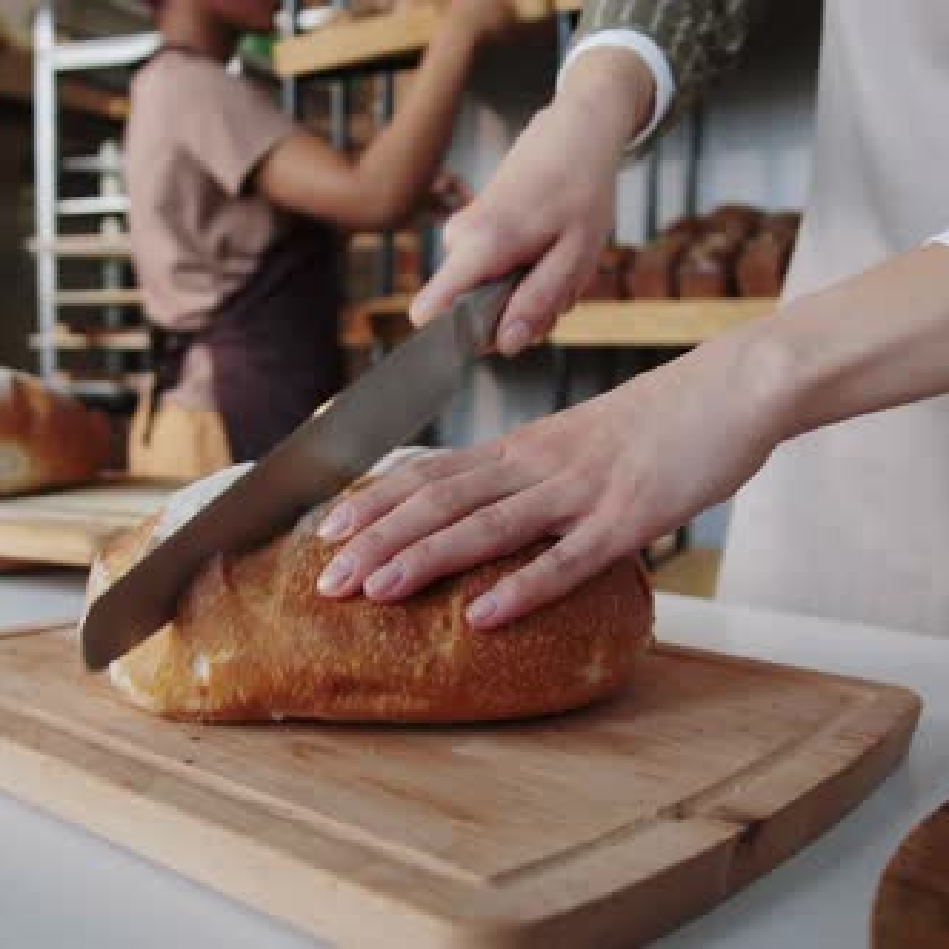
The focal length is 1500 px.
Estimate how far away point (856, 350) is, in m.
0.603
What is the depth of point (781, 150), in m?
1.651
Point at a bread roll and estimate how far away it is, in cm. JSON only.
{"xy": [364, 641], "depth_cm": 62.5}
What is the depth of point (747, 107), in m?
1.654
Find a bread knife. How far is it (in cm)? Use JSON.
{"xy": [298, 470], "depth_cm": 66.0}
